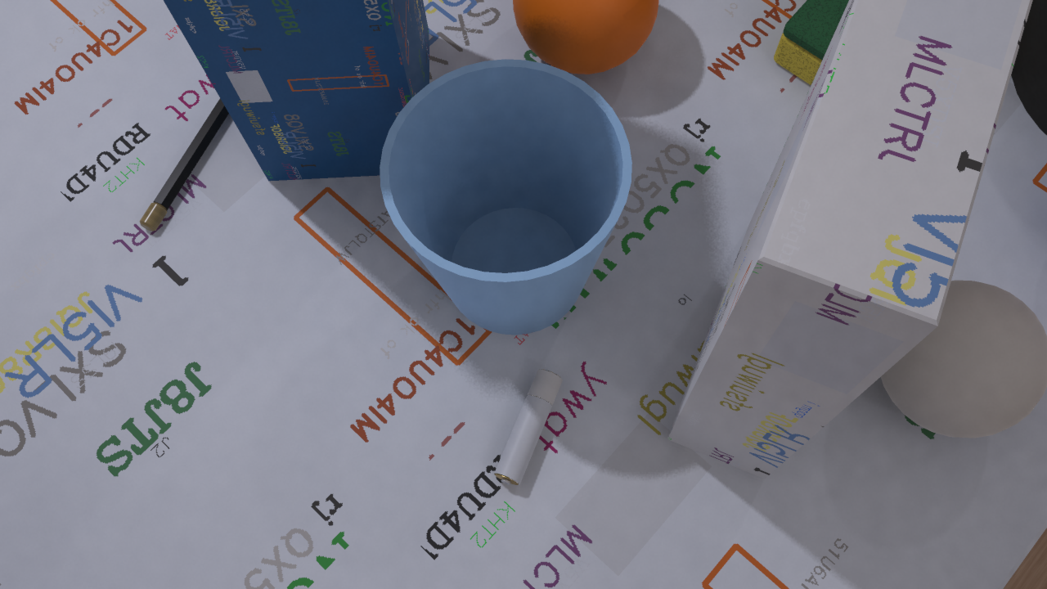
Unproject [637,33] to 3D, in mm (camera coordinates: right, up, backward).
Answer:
(47, 107, -391)

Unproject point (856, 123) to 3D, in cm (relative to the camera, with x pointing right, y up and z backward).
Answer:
(7.5, 3.9, -21.4)

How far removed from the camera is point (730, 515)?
13.86 inches

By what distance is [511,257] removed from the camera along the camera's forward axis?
389mm

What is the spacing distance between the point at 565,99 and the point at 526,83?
0.049 ft

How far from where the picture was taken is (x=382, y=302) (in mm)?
387

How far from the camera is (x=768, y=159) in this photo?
40.6 cm

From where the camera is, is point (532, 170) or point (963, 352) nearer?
point (963, 352)

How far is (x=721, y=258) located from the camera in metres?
0.390

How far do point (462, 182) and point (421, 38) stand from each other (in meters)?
0.073

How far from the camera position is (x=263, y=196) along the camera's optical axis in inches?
16.01

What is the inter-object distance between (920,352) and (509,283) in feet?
0.477

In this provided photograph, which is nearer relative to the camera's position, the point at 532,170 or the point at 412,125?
the point at 412,125

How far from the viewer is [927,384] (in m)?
0.324

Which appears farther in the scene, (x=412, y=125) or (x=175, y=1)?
(x=412, y=125)

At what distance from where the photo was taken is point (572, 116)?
0.334 metres

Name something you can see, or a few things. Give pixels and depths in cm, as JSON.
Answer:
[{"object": "cup", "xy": [507, 188], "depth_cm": 38.5}, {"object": "battery", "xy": [528, 427], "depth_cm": 35.6}]
